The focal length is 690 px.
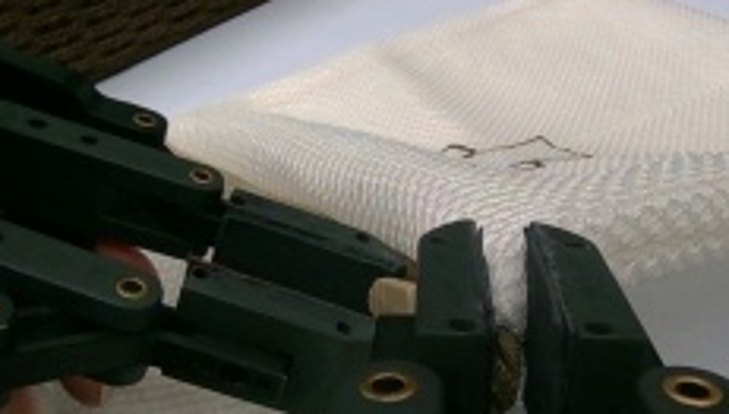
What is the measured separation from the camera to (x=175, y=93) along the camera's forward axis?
40.4cm

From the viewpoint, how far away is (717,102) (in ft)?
1.000

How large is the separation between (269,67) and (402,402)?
0.366 meters

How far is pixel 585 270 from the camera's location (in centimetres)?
9.0

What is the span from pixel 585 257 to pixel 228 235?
0.092 metres

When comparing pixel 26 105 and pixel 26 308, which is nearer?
pixel 26 308

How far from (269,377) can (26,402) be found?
47mm

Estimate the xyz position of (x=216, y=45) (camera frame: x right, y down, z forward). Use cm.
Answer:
(-9.1, -10.0, 45.1)

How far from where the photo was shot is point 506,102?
33.6 centimetres

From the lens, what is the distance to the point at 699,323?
0.677 ft

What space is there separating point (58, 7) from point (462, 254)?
1.205 feet

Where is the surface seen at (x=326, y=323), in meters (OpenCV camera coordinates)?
(-0.007, 0.022, 0.131)

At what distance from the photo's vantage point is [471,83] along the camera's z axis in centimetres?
35.9

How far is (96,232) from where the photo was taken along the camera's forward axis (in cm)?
16.5

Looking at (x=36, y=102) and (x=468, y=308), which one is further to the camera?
(x=36, y=102)

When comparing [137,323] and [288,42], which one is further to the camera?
[288,42]

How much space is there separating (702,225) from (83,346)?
12.5 centimetres

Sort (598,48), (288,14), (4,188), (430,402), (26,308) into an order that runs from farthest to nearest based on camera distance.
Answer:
(288,14) → (598,48) → (4,188) → (26,308) → (430,402)

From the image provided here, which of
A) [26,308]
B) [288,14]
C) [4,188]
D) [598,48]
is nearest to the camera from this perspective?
[26,308]

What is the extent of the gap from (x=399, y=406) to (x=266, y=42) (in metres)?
0.400

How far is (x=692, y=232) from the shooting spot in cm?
14.2

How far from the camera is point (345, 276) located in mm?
160

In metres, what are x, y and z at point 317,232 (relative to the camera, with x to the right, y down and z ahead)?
(-0.011, 0.006, 0.164)
